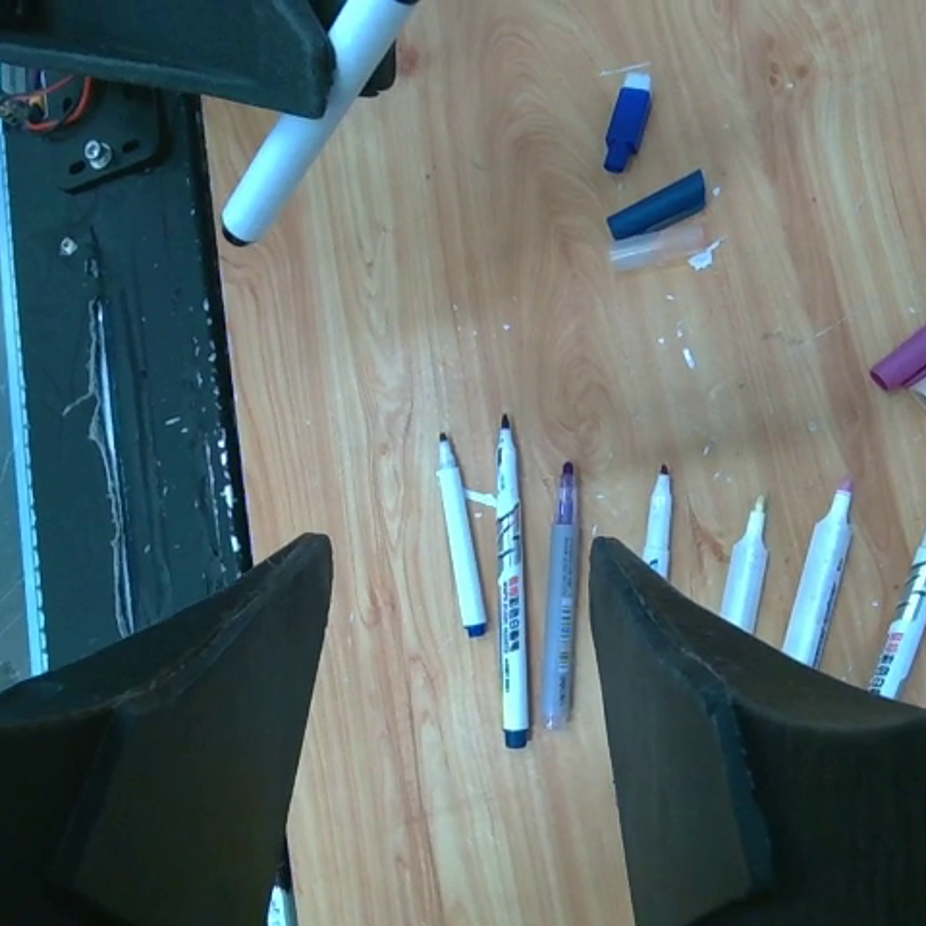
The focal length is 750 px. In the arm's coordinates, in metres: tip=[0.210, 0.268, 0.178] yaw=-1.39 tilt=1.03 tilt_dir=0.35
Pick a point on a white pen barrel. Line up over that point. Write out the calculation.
White pen barrel: pixel (365, 29)
Spot straight below the gripper: (578, 559)
Error right in the picture ≈ -0.002 m
Error up in the picture ≈ 0.083 m
Picture right, in the arm's axes = (cos(yaw), sin(yaw)) = (cos(-1.39), sin(-1.39)) = (0.180, -0.984)
Picture up, in the arm's axes = (-sin(yaw), cos(yaw)) = (0.984, 0.180)
Move = error right × picture right + error up × picture up = -0.002 × (0.180, -0.984) + 0.083 × (0.984, 0.180) = (0.081, 0.017) m
New position = tip + move = (0.210, 0.268) + (0.081, 0.017) = (0.291, 0.285) m
Distance to move = √(0.081² + 0.017²) = 0.083 m
Lined up before moving (within 0.02 m)? 0.083 ≥ 0.02, so no
